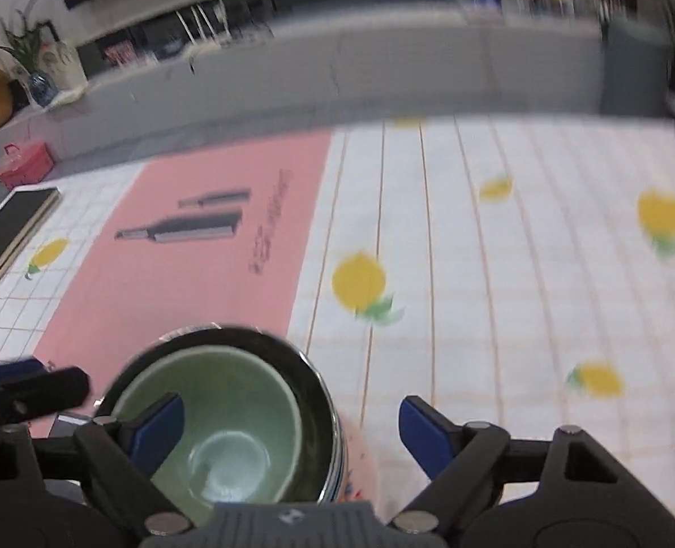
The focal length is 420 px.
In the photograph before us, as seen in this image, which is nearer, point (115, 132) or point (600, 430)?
point (600, 430)

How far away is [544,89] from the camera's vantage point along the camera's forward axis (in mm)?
1284

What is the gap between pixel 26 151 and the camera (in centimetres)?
156.9

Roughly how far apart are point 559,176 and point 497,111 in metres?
1.019

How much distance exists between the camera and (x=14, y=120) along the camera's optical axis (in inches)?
62.48

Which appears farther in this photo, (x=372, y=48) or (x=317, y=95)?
(x=317, y=95)

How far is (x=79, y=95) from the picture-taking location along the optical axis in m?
1.450

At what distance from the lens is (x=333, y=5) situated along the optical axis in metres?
1.423

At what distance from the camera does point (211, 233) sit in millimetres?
444

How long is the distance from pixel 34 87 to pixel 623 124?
216.0 cm

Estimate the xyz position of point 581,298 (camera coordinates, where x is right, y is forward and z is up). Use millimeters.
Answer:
(209, 317, -17)

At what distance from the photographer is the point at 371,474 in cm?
23.6

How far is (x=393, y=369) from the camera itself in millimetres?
304

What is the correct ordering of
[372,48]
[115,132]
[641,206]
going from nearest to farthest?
[641,206], [372,48], [115,132]

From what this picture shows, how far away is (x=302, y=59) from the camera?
4.396 feet

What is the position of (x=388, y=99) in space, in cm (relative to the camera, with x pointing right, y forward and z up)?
(19.1, 142.4, 62.5)

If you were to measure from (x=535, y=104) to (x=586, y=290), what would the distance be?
125.9 cm

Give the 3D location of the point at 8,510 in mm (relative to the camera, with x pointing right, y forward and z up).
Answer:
(-51, 44, -37)

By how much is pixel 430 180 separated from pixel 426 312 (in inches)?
6.93

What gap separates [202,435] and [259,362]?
2.13 inches

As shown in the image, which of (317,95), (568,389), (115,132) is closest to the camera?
(568,389)

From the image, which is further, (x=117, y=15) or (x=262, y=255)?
(x=117, y=15)

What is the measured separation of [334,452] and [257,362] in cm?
5.5
